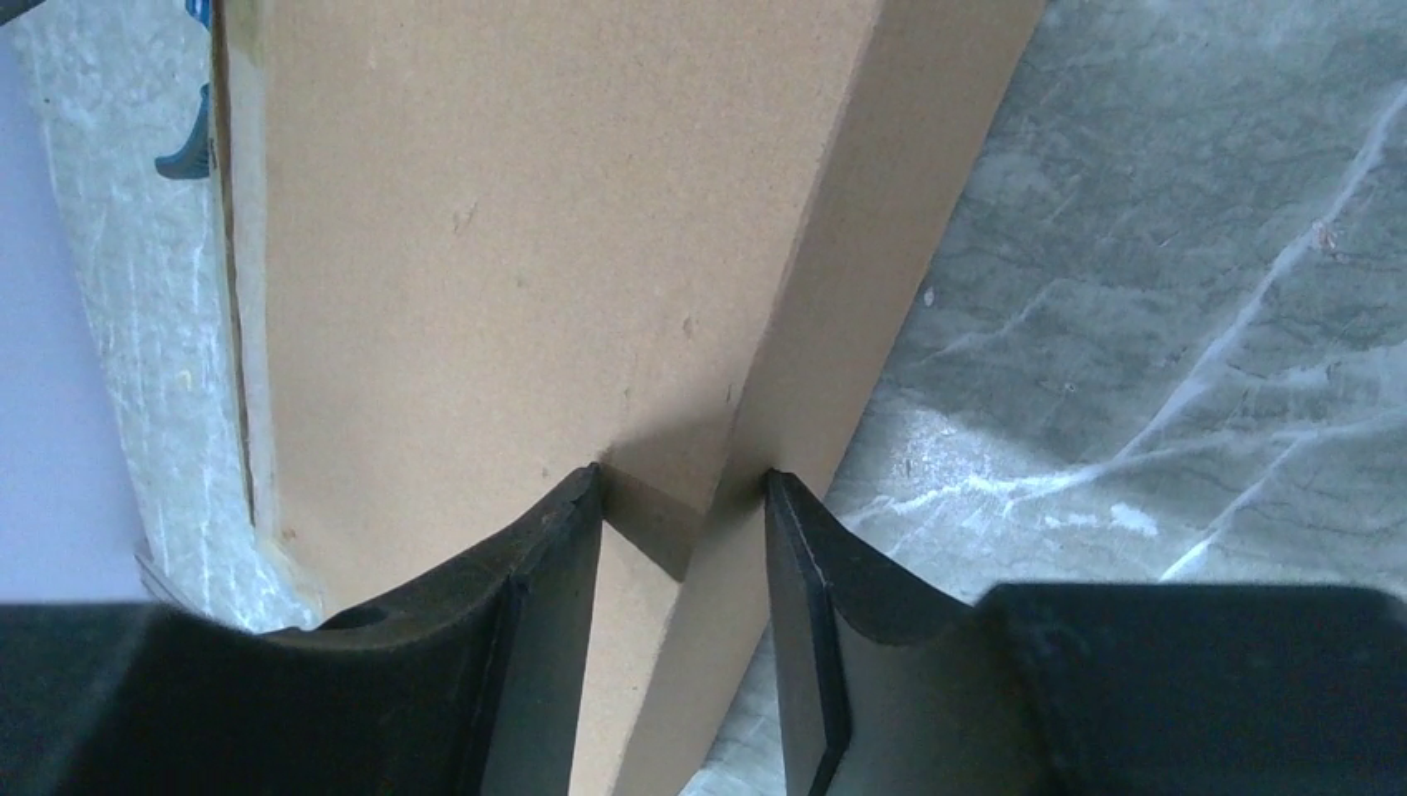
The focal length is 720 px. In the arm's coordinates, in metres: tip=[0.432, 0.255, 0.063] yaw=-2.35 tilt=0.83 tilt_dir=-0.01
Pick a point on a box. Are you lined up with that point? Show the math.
Box: pixel (588, 206)
Going straight down, the gripper lands at: (688, 485)
Error right in the picture ≈ -0.014 m
Error up in the picture ≈ 0.057 m
Picture right, in the arm's axes = (cos(yaw), sin(yaw)) = (cos(-2.35), sin(-2.35)) = (-0.703, -0.711)
Picture up, in the arm's axes = (-sin(yaw), cos(yaw)) = (0.711, -0.703)
Move = error right * picture right + error up * picture up = -0.014 * (-0.703, -0.711) + 0.057 * (0.711, -0.703) = (0.050, -0.030) m
Goal = tip + move = (0.432, 0.255) + (0.050, -0.030) = (0.482, 0.225) m
Distance to move = sqrt(0.050^2 + (-0.030)^2) = 0.058 m
Lined up (within 0.02 m)? 0.058 >= 0.02, so no
